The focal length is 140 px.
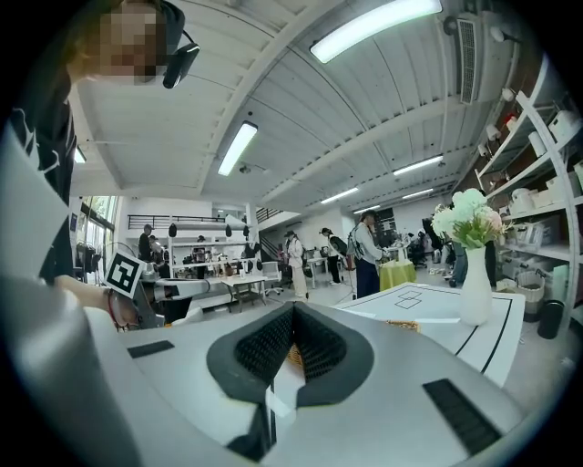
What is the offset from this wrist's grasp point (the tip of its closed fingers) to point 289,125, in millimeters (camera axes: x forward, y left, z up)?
(1704, 55, 1752)

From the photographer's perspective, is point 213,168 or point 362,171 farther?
point 362,171

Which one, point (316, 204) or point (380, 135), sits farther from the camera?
point (316, 204)

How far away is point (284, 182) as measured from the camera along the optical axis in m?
3.55

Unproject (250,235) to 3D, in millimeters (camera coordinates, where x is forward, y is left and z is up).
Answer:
(3573, 1127, -31)

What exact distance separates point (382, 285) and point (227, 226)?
321.0 cm

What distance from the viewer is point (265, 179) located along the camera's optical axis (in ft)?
10.92

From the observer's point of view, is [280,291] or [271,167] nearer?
[271,167]

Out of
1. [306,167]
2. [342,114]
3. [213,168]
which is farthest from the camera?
[306,167]

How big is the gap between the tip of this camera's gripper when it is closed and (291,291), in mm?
3822

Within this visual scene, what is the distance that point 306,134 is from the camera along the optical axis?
2035 millimetres

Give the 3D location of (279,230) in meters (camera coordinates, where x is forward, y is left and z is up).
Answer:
(5.797, 0.595, 0.183)

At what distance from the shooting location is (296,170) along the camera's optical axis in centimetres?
308.8

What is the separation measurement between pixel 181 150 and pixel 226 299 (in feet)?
10.40

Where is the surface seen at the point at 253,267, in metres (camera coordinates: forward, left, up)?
(3.323, 0.990, -0.829)

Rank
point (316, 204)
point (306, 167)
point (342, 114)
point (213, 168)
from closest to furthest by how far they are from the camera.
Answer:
point (342, 114) < point (213, 168) < point (306, 167) < point (316, 204)

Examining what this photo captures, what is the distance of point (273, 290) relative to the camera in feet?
12.51

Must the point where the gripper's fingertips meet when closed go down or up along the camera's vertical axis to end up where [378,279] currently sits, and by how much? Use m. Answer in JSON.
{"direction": "down", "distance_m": 0.626}

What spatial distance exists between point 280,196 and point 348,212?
289.4 centimetres

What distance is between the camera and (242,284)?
2.15 metres

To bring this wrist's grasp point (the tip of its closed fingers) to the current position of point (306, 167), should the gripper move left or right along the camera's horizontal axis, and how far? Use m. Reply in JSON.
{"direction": "right", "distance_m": 0.312}

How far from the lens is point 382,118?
1.60 metres

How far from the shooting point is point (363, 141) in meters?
2.00

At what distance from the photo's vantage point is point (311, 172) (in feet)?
9.66

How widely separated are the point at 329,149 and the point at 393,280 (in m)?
2.55

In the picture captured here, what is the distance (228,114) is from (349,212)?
206.65 inches

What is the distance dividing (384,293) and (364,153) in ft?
10.08
